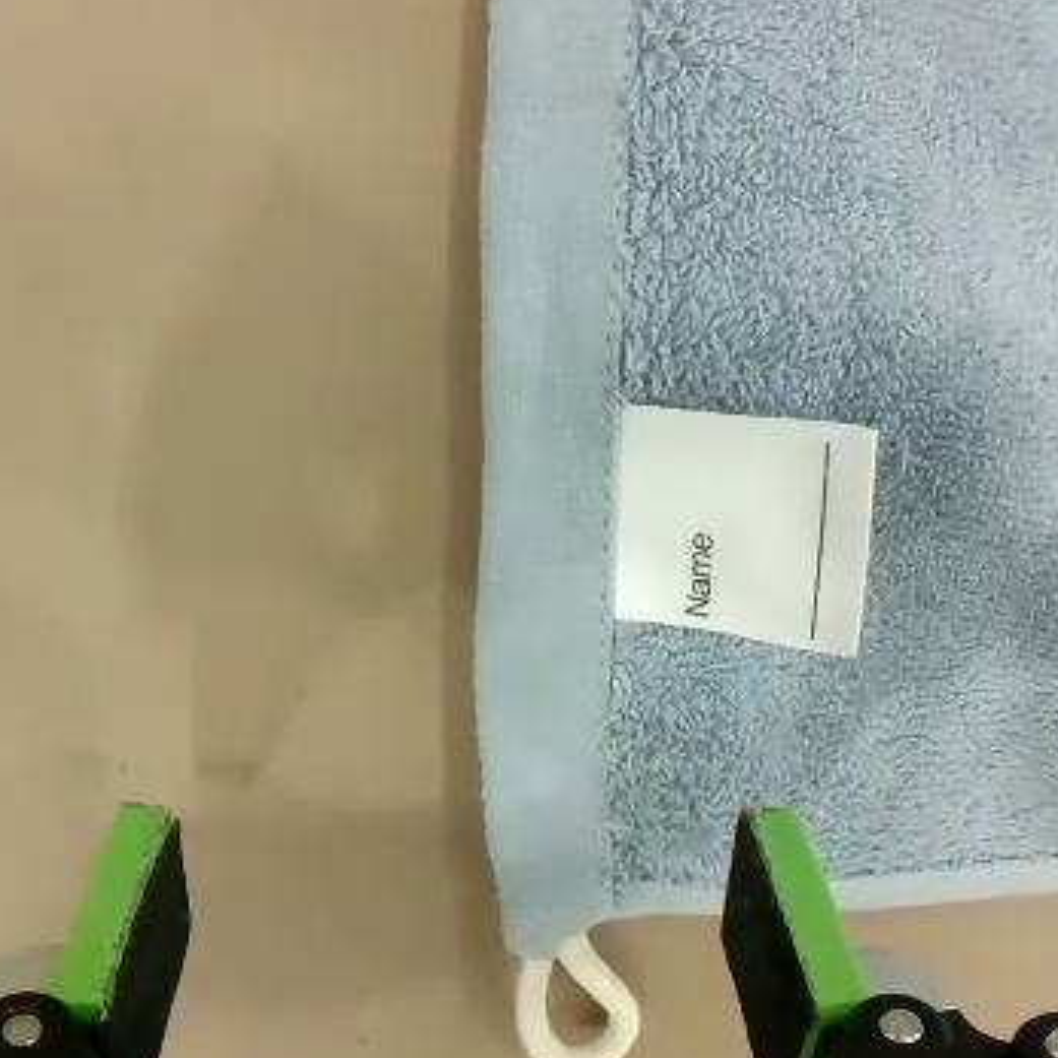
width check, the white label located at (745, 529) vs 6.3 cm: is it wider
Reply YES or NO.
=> NO
